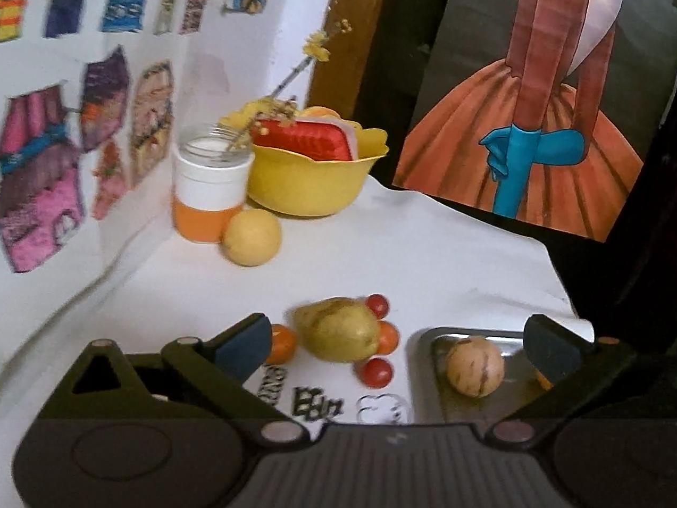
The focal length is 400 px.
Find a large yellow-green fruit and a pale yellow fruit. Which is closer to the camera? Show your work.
Large yellow-green fruit: pixel (339, 329), depth ≈ 27.6 cm
Pale yellow fruit: pixel (253, 233), depth ≈ 35.6 cm
Comparison: 27.6 < 35.6
Closer to the camera: large yellow-green fruit
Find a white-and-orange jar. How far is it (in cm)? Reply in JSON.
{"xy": [209, 187], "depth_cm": 34.6}
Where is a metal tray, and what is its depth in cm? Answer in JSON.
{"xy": [436, 401], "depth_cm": 28.1}
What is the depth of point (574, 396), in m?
0.07
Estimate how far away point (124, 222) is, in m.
0.28
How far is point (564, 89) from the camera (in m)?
0.79
